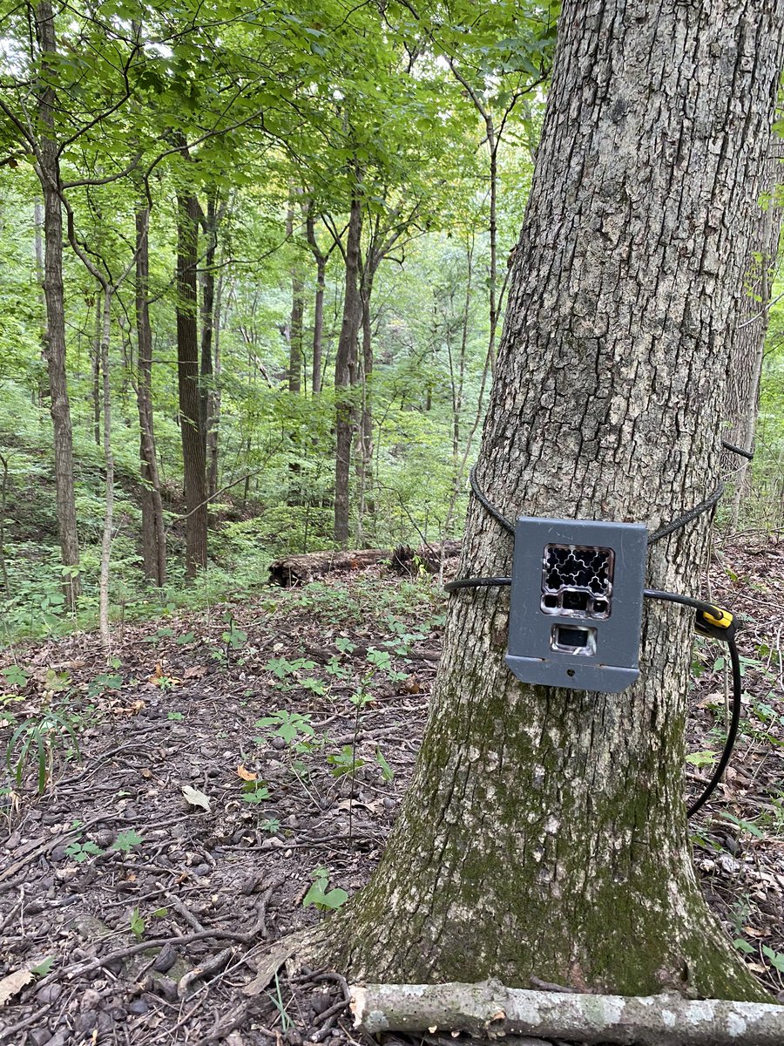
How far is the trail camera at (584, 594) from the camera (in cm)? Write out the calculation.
Edge pixels: (576, 520), (577, 690)
Physical size ≈ 35.1 cm
Apparent size = √((577 − 576)² + (690 − 520)²) = 170 px
Focal length ≈ 570 px
Distance from the camera = focal length × physical size / apparent size = 570 × 35.1 / 170 = 117.7 cm
